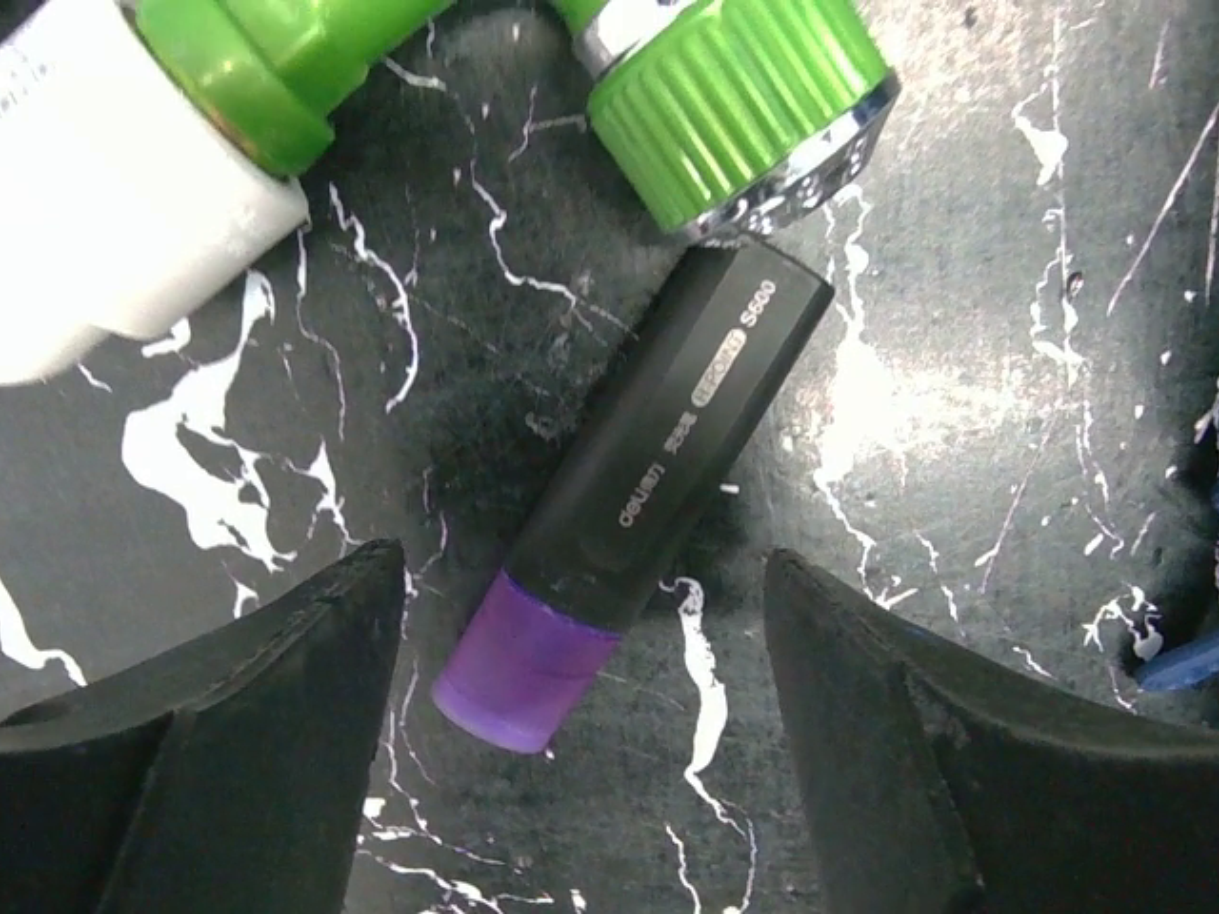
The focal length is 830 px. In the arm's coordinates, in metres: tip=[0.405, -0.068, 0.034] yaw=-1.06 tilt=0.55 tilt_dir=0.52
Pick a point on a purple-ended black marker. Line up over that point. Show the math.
Purple-ended black marker: pixel (658, 448)
Where the gripper would land: (579, 563)
Error right in the image ≈ 0.014 m
Error up in the image ≈ 0.022 m
Image right, in the arm's axes = (cos(yaw), sin(yaw)) = (cos(-1.06), sin(-1.06)) = (0.489, -0.872)
Image up, in the arm's axes = (-sin(yaw), cos(yaw)) = (0.872, 0.489)
Move = error right × image right + error up × image up = 0.014 × (0.489, -0.872) + 0.022 × (0.872, 0.489) = (0.026, -0.001) m
New position = tip + move = (0.405, -0.068) + (0.026, -0.001) = (0.431, -0.069) m
Distance to move = √(0.026² + (-0.001)²) = 0.026 m
Lined up before the move (within 0.02 m)? 0.026 ≥ 0.02, so no
